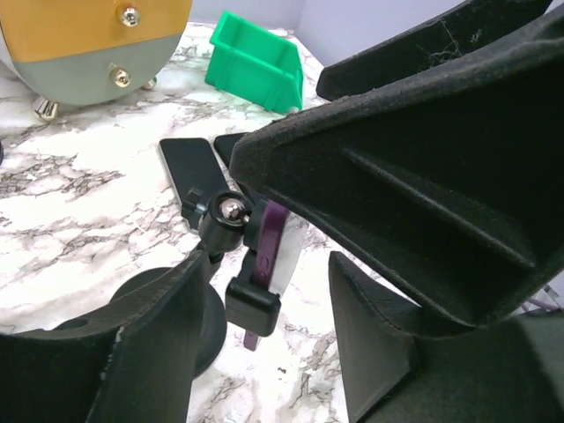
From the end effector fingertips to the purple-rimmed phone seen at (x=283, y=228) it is 1.8 cm.
